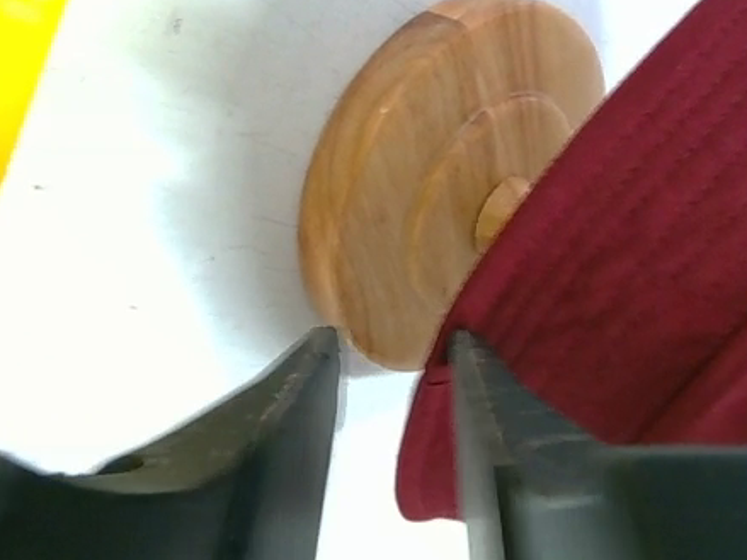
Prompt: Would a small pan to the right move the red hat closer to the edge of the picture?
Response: no

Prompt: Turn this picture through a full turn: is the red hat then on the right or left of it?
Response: right

